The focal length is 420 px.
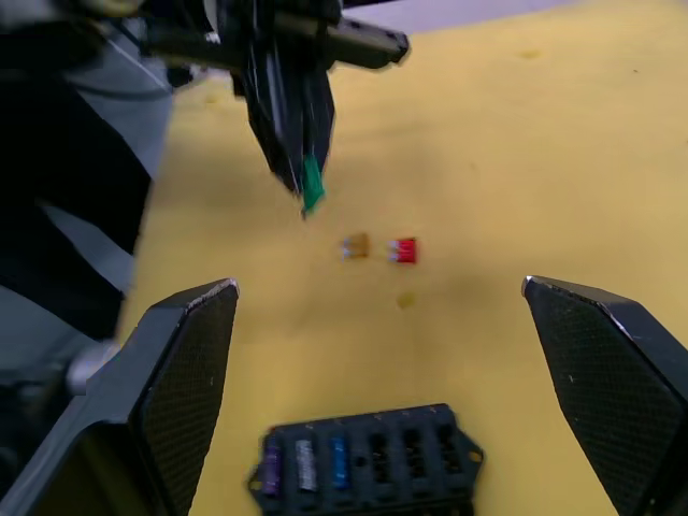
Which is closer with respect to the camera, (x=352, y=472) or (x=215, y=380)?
(x=215, y=380)

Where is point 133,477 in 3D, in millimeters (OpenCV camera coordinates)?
(-31, 33, 61)

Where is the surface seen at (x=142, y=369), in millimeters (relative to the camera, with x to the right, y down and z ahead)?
(-30, 17, 63)

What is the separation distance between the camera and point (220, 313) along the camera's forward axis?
0.305ft

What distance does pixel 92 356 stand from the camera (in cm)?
39.7

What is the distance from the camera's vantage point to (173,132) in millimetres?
467

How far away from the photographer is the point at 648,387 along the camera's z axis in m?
0.063

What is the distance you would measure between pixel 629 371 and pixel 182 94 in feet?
1.864

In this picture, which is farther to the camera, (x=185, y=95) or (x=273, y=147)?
(x=185, y=95)

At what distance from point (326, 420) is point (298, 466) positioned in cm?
2.4

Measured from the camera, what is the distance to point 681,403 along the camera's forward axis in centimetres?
5.7

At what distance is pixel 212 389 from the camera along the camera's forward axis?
0.086 metres

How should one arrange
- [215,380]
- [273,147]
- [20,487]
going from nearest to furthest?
[20,487] < [215,380] < [273,147]

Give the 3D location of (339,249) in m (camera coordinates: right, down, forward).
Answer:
(-0.002, -0.005, 0.283)

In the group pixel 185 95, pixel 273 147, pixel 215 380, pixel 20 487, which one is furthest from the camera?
pixel 185 95

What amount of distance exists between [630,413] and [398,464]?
135 millimetres

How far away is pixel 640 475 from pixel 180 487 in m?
0.074

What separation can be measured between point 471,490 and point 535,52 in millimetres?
408

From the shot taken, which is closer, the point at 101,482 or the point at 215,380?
the point at 101,482

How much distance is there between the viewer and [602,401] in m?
0.073

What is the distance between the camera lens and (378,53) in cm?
20.4

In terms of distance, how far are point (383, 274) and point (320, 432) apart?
0.107 metres

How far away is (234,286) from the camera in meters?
0.105
